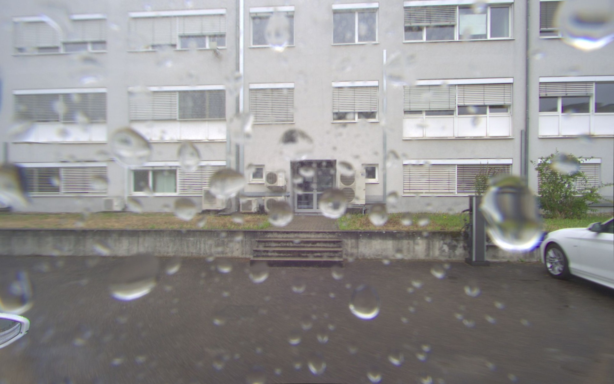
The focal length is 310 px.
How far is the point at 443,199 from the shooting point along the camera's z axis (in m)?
12.5

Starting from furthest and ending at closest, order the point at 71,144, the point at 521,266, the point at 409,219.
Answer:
1. the point at 71,144
2. the point at 409,219
3. the point at 521,266

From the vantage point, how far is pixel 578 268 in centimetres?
527

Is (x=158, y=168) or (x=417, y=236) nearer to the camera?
(x=417, y=236)

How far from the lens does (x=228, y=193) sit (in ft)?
43.0

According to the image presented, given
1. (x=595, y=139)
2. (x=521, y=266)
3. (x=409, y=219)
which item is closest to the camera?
(x=521, y=266)

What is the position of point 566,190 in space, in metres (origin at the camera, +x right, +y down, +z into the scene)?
(8.41, -0.24, 10.20)

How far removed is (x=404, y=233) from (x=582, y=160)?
10.00 m

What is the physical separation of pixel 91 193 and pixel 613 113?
2379 cm

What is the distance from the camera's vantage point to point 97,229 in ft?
25.5

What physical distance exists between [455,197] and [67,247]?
12.9 m

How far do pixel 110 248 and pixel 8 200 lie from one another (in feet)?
32.6

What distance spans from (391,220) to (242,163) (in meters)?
6.58

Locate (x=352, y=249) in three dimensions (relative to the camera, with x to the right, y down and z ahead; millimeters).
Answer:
(1057, 1162, 7360)

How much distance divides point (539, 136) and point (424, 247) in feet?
29.0

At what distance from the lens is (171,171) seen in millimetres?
13719

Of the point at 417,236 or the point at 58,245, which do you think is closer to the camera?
the point at 417,236

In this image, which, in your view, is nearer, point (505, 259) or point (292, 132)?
point (505, 259)

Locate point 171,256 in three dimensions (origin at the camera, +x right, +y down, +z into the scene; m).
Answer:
(-3.33, 1.37, 7.68)

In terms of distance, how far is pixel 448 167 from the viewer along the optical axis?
1260 centimetres

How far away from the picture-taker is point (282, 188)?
12984mm

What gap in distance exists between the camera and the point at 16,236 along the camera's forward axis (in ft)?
26.6

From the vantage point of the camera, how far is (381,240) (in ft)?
24.0
